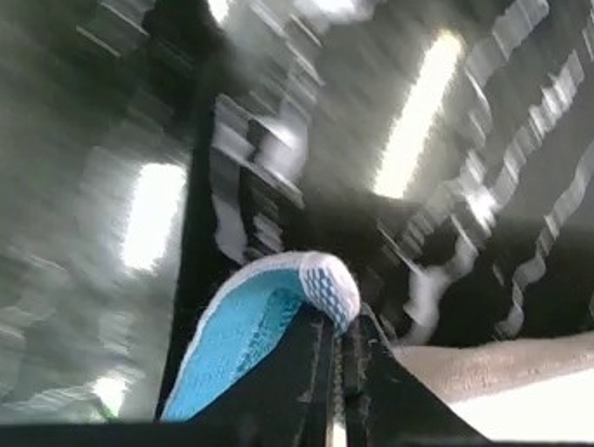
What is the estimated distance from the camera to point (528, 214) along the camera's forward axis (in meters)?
0.202

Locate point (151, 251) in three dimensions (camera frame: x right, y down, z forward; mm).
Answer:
(-36, 7, 173)

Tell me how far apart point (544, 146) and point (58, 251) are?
13.3cm

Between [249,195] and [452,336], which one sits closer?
[249,195]

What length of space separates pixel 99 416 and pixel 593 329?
174 millimetres

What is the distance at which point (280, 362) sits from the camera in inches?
3.99

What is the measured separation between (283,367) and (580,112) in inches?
5.14

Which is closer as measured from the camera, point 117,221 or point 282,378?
point 282,378

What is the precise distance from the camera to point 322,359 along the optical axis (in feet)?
0.349

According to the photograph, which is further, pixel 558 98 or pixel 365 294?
pixel 365 294

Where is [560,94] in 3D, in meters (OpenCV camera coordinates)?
(0.072, -0.035, 0.180)

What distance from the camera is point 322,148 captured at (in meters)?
0.170

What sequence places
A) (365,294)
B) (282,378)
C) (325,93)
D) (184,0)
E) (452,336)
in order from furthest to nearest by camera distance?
(452,336), (365,294), (325,93), (184,0), (282,378)

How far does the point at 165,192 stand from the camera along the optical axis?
0.165m

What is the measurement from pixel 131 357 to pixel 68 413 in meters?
0.025

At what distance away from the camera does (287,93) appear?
0.522 ft

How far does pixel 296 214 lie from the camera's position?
0.179m

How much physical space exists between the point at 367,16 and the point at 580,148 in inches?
3.24

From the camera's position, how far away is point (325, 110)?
0.164 m

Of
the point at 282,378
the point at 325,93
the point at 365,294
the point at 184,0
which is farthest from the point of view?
the point at 365,294

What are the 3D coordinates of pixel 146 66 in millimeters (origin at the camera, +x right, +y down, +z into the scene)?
(-32, -33, 147)

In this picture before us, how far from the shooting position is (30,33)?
13.7cm

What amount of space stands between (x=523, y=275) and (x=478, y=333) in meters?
0.025
